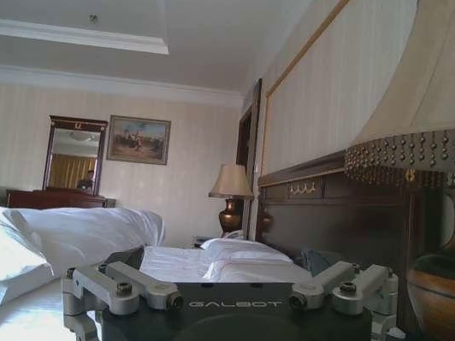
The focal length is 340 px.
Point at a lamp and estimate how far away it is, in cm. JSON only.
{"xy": [231, 186], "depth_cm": 295.6}
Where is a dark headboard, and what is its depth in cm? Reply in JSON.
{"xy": [312, 208], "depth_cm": 157.6}
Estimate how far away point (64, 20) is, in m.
3.19
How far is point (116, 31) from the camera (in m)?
3.31
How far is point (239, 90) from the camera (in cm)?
434.7
